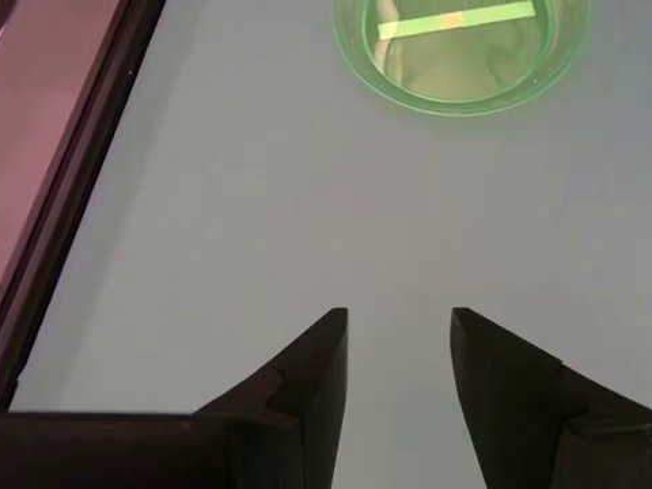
Taking the surface at (520, 241) as the closer one, how much farther is the surface at (99, 261), in m? Reply in plain English. -> In this image, the surface at (99, 261) is behind the surface at (520, 241) by roughly 0.038 m.
Could you estimate how far the surface at (303, 298) is from the camera, in m? Reply in plain English. -> The scene depth at the surface at (303, 298) is 0.244 m.
depth of the surface at (160, 291)
I need it in m. Reply in plain English. -> The camera sees the surface at (160, 291) at a depth of 0.259 m.
How far does the camera sit from the surface at (603, 247), in m? Reply in plain English. -> In this image, the depth of the surface at (603, 247) is roughly 0.224 m.
Is the surface at (0, 227) in excess of 2 m from the lens? -> nope
Report the point-to-point distance between the surface at (160, 291) and the surface at (99, 261). I need it in m. Reply in plain English. -> The real-world distance between the surface at (160, 291) and the surface at (99, 261) is approximately 0.045 m.
